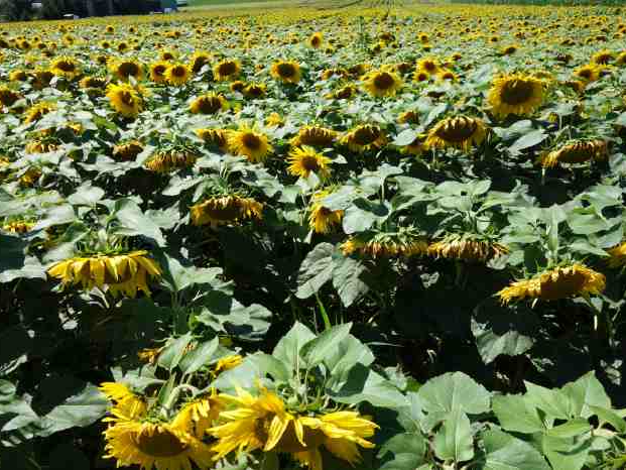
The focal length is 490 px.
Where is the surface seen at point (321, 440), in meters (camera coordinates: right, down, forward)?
(0.01, 0.34, 0.81)

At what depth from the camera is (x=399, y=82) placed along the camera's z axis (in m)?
3.92

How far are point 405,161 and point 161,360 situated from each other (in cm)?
202

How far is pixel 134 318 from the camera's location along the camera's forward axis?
4.33 ft

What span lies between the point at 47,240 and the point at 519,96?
2.43m

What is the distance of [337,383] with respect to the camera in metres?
0.88

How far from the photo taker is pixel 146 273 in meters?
1.60

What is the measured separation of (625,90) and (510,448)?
162 inches

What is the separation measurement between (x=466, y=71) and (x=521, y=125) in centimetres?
283

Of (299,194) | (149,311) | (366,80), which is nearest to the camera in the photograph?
(149,311)

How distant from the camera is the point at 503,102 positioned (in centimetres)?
278

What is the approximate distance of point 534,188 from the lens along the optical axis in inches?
98.0

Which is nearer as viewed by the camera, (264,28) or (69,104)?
(69,104)

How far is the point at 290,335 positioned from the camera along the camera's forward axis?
3.23 ft

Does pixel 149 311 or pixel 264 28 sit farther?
pixel 264 28

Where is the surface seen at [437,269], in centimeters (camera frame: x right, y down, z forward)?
(47, 13, 185)

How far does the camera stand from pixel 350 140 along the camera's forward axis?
272 centimetres

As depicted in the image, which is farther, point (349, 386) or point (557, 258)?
point (557, 258)

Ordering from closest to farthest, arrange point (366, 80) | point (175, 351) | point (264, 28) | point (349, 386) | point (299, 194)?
point (349, 386) → point (175, 351) → point (299, 194) → point (366, 80) → point (264, 28)

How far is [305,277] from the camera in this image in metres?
1.88

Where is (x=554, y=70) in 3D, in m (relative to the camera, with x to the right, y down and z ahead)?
(2.03, -1.38, 4.13)

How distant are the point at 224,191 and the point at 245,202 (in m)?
0.10

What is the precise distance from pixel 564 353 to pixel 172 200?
178 cm
